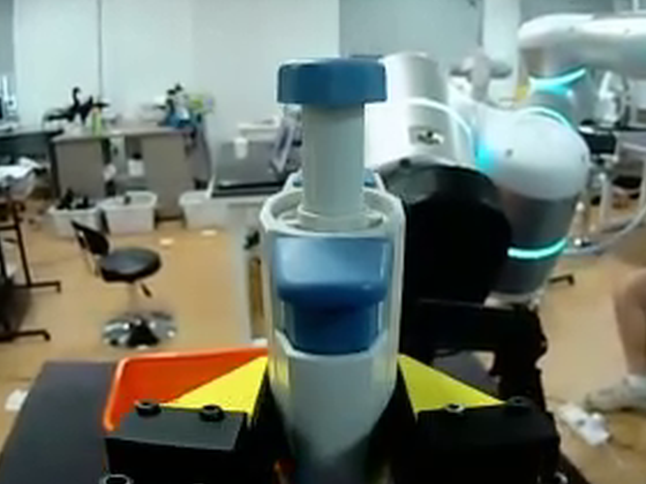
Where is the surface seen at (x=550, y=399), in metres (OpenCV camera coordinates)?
(0.872, 0.640, 1.701)

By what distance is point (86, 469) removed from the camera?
499mm

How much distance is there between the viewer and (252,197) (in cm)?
174.1

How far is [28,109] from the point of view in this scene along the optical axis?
4594mm

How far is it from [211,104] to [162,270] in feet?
5.91

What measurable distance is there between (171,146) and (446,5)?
3.67 metres

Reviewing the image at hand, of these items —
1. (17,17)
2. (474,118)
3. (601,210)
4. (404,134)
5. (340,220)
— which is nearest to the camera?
(340,220)

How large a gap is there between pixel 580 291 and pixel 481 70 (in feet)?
4.61

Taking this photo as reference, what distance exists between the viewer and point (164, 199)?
3.80 metres

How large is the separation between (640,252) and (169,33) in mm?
4697

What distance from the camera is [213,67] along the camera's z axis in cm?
475.8

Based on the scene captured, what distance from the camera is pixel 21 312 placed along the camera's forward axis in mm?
2327

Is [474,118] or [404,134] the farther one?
[474,118]

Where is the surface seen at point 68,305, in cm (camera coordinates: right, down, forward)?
(-140.6, 38.9, 245.3)

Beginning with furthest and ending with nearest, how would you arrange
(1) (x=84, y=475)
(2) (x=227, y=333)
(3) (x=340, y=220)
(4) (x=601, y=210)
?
(4) (x=601, y=210) > (2) (x=227, y=333) > (1) (x=84, y=475) > (3) (x=340, y=220)

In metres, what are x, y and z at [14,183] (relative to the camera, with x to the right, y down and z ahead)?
(-1.391, -0.222, 1.890)

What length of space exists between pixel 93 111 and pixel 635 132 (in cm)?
470.3

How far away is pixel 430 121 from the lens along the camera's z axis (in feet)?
1.09

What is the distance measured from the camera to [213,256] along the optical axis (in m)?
3.16

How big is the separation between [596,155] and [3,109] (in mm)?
5752

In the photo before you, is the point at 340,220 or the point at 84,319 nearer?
the point at 340,220

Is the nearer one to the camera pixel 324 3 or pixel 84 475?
pixel 84 475

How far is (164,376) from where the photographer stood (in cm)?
60.2
